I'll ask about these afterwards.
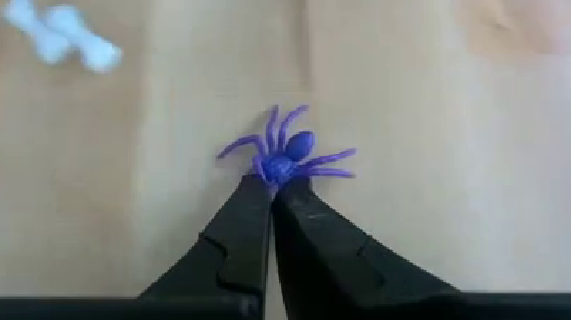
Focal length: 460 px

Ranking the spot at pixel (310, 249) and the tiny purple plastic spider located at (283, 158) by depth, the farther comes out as the tiny purple plastic spider located at (283, 158).
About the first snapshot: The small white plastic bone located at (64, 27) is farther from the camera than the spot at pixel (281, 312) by 2.0 cm.
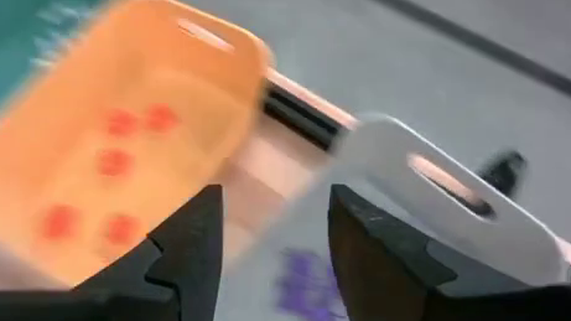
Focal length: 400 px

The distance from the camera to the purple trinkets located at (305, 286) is 28.8 cm.
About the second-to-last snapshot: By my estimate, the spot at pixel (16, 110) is 11.8 cm from the camera.
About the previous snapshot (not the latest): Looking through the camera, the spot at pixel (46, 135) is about 11.7 cm away.
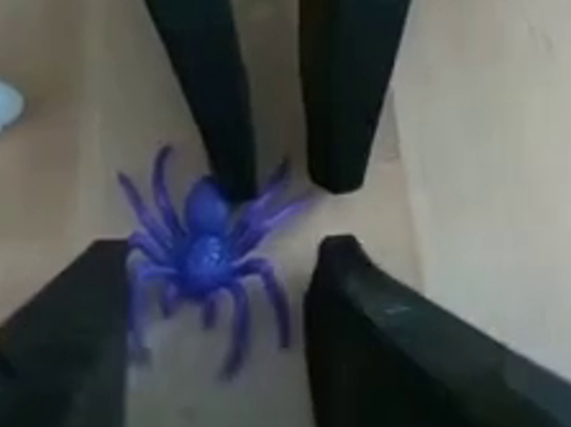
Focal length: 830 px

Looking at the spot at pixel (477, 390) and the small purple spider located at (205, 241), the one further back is the small purple spider located at (205, 241).
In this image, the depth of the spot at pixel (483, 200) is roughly 11.1 cm.
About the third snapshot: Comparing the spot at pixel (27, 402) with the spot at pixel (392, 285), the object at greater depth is the spot at pixel (392, 285).
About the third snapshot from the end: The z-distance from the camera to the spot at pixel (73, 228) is 10.9 cm.
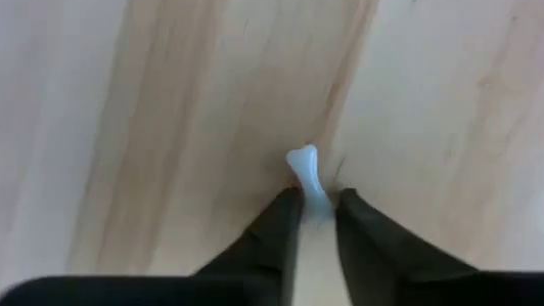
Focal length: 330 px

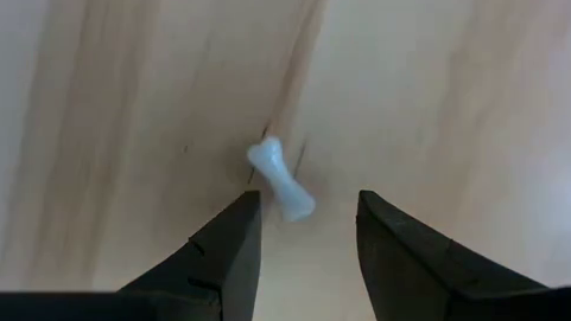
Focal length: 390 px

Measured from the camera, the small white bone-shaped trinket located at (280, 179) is 11.2 cm away.
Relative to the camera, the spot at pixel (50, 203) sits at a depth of 10.5 cm.
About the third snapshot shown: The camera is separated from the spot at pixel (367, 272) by 9.9 cm.
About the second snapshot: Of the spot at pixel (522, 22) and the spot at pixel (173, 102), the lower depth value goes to the spot at pixel (173, 102).
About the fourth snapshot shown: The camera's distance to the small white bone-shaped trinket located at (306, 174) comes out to 8.8 cm.
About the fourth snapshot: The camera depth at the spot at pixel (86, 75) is 8.4 cm.
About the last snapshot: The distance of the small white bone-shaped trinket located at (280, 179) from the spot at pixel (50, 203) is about 6.4 cm.
